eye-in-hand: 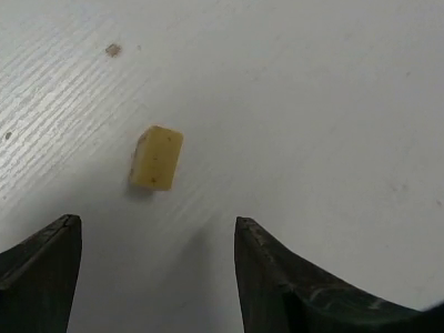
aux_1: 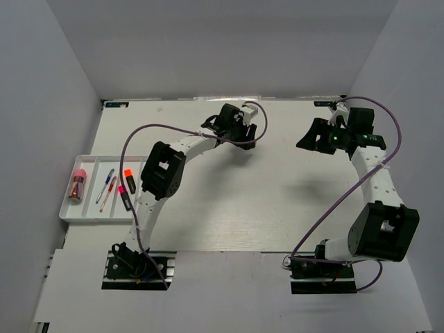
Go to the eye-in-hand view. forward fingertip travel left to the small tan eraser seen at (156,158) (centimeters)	3.0
